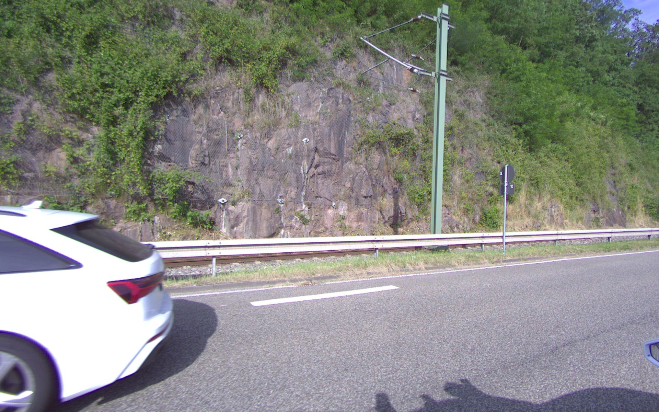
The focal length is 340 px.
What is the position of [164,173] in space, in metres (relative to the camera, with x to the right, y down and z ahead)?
(-6.16, -1.23, 12.46)

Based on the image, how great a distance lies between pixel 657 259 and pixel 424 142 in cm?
1241

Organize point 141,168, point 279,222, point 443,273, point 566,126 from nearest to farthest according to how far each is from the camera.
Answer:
1. point 443,273
2. point 141,168
3. point 279,222
4. point 566,126

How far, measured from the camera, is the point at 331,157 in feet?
54.3

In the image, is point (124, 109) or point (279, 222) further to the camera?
point (279, 222)

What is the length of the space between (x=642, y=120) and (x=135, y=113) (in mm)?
68998

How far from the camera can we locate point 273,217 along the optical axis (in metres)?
14.5

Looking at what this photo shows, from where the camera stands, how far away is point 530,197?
24905mm

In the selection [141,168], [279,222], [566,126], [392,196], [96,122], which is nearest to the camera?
[96,122]

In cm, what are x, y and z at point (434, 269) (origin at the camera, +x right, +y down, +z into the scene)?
(243, 140, 803)

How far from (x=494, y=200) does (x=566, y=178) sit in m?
10.9

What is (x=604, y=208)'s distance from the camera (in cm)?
3306

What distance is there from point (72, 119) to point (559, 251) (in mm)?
17315

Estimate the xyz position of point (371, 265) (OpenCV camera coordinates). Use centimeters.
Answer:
(91, 127, 787)

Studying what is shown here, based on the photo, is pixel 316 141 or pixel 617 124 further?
pixel 617 124

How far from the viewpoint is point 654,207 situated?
3920 centimetres

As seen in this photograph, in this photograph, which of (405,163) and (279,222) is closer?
(279,222)

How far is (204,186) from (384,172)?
365 inches

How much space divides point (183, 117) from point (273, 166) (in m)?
3.97

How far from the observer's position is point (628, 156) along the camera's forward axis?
3778 cm

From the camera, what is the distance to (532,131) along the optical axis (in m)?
27.0

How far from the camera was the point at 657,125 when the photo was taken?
185ft

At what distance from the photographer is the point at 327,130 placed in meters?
16.2
